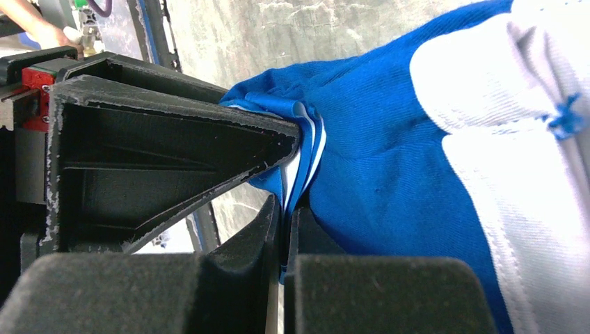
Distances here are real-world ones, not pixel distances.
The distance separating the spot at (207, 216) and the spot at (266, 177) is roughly 223 millimeters.
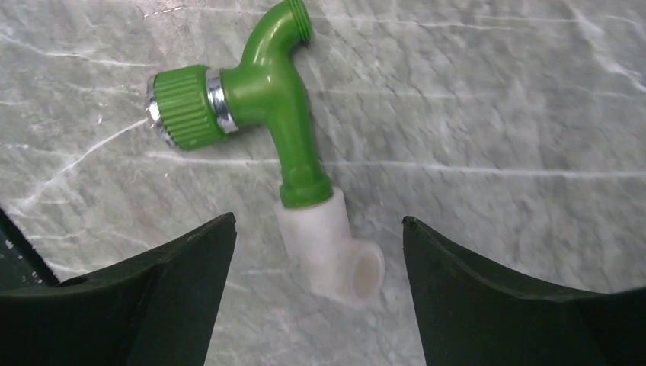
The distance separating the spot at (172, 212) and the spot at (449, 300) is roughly 173 millimeters.
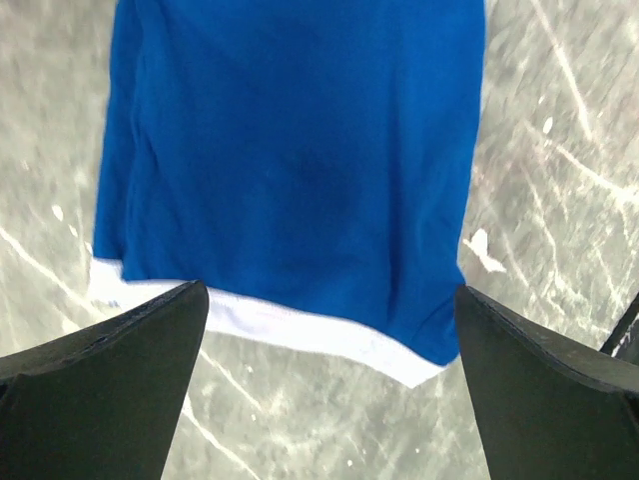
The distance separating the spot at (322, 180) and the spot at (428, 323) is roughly 104 millimeters.
